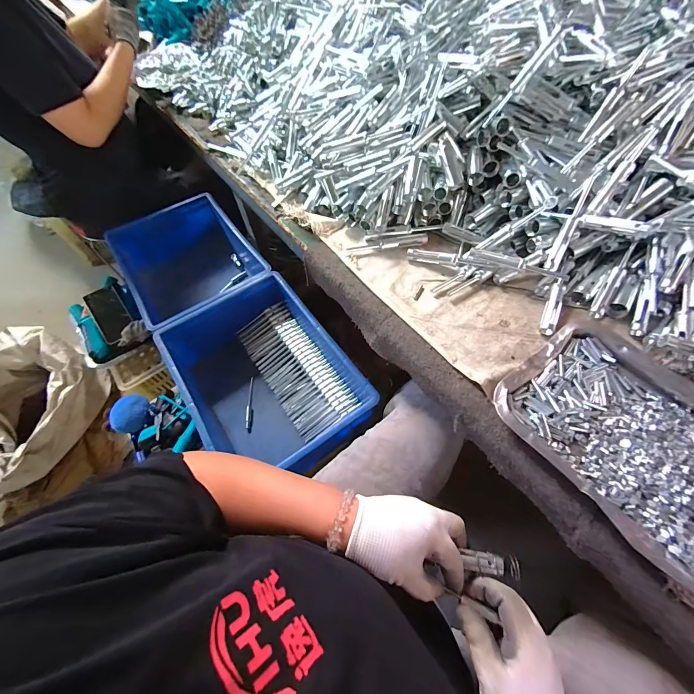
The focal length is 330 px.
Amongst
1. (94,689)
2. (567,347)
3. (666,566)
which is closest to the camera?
(94,689)

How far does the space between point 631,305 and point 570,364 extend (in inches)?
5.58

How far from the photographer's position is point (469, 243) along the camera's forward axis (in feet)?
1.70

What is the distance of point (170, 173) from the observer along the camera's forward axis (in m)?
0.95

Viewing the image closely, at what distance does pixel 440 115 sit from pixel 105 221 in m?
1.06

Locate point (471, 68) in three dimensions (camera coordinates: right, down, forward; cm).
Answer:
(18.8, -41.9, 49.9)

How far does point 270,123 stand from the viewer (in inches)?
25.91

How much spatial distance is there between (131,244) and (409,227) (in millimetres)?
743

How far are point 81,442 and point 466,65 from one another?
3.869ft

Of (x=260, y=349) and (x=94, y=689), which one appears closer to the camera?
(x=94, y=689)

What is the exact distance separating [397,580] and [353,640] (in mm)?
100

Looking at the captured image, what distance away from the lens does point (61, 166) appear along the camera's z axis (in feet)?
2.80

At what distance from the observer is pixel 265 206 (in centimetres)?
62.7

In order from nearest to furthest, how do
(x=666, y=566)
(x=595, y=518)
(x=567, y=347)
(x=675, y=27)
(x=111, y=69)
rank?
(x=666, y=566)
(x=595, y=518)
(x=567, y=347)
(x=675, y=27)
(x=111, y=69)

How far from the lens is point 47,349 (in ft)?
2.73

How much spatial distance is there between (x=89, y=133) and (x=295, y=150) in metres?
0.55

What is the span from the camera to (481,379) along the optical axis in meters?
0.40

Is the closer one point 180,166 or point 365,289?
point 365,289

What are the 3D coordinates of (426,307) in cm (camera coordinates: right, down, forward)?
(11.3, -5.6, 47.0)

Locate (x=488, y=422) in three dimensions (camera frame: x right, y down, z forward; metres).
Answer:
(0.163, 0.087, 0.382)

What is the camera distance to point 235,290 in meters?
0.74

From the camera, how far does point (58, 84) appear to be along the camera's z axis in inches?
28.94

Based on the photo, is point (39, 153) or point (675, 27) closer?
point (675, 27)
